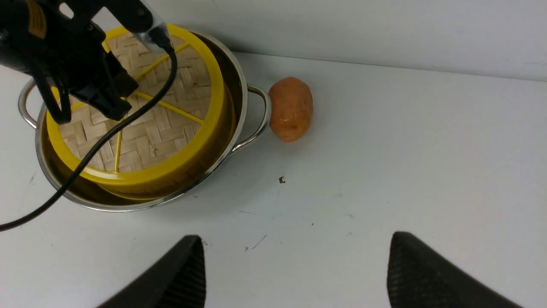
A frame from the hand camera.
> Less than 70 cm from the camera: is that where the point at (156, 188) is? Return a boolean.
true
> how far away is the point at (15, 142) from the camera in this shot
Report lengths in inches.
Around 22.9 in.
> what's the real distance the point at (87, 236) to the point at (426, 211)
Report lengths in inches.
About 17.0 in.
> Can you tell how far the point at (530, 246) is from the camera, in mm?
Its depth is about 448 mm.
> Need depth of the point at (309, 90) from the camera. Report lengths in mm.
Its depth is about 520 mm.
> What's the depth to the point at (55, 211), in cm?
Close to 52.7 cm.
